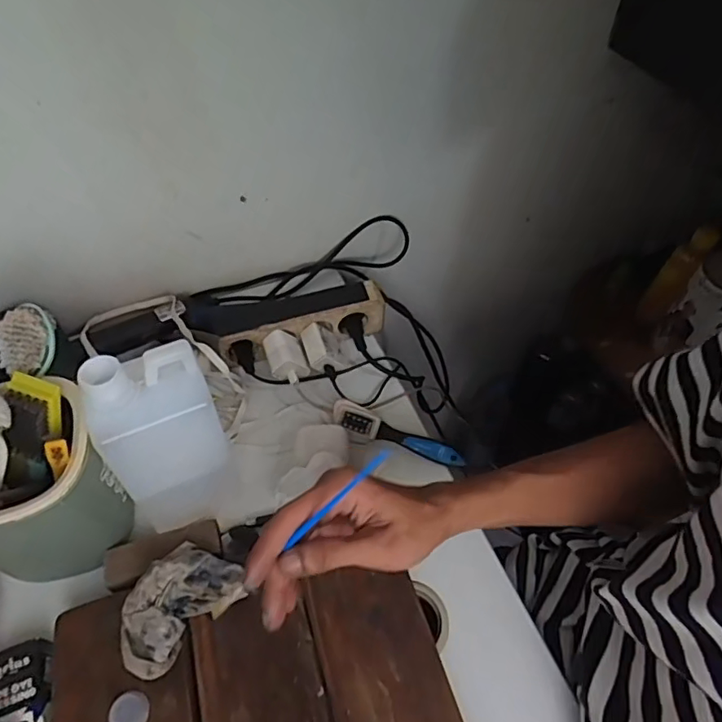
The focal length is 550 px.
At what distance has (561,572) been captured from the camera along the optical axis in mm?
541

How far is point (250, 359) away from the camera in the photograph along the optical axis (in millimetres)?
628

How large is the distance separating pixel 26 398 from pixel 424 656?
1.179 feet

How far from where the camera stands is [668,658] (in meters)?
0.32

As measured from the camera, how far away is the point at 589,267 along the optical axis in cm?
102.2

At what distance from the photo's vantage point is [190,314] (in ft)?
2.11

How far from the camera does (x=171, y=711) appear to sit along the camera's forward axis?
1.316 ft

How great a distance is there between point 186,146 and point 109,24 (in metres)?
0.13

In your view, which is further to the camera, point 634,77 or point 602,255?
point 602,255

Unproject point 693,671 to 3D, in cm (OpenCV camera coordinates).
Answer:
(17.8, 16.6, 29.3)

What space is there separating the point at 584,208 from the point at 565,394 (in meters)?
0.41

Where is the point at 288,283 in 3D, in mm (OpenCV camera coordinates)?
(-96, -103, 724)

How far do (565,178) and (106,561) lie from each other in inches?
32.76

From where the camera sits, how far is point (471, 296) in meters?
1.06

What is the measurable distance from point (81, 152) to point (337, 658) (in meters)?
0.51

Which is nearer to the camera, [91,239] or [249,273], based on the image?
[91,239]

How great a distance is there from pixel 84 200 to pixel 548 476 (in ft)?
1.70

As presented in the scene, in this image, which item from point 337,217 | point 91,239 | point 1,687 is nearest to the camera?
point 1,687

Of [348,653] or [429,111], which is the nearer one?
[348,653]

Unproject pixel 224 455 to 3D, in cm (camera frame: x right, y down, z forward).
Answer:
(-11.9, 8.2, 47.6)

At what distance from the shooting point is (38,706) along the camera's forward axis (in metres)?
0.41

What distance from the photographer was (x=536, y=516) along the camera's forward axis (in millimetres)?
431

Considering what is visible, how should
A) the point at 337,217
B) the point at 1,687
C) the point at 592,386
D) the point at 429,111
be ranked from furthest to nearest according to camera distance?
the point at 592,386 > the point at 337,217 > the point at 429,111 > the point at 1,687
